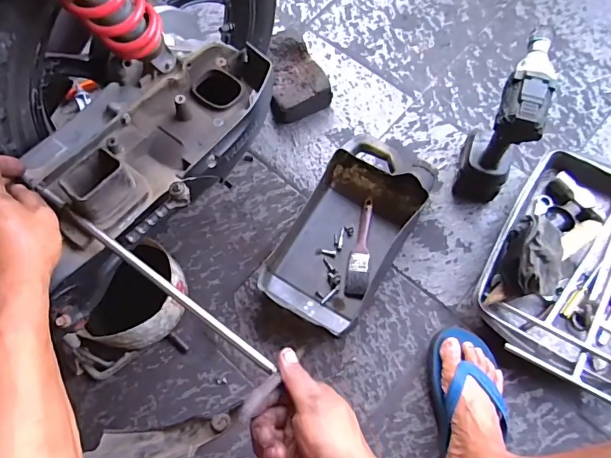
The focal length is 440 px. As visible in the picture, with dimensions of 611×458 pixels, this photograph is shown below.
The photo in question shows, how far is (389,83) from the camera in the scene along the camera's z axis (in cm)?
87.9

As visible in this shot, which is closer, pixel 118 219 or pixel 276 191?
pixel 118 219

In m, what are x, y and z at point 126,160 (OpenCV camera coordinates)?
(-0.193, -0.074, 0.472)

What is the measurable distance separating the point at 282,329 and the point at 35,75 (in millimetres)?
489

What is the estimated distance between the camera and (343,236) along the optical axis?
2.525 ft

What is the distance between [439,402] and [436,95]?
56.9cm

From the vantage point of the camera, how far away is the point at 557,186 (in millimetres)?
757

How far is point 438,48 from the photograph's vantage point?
35.62 inches

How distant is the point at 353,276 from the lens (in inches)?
29.00

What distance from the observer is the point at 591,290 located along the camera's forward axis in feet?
2.28

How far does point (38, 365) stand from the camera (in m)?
0.34

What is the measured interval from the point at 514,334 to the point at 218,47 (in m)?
0.58

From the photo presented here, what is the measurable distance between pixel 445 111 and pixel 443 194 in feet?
0.59

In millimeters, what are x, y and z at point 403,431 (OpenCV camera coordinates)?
(148, 307, 663)

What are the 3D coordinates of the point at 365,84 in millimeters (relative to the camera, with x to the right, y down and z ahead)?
(121, -290, 877)

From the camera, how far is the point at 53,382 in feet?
1.13

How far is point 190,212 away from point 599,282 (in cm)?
70.0

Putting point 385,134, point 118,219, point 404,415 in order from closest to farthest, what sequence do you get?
1. point 118,219
2. point 404,415
3. point 385,134

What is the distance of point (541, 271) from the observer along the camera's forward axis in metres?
0.65

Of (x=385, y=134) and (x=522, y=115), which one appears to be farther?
(x=385, y=134)

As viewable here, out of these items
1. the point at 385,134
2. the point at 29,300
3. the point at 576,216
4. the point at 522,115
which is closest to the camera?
the point at 29,300

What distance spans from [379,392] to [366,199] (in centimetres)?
32.9
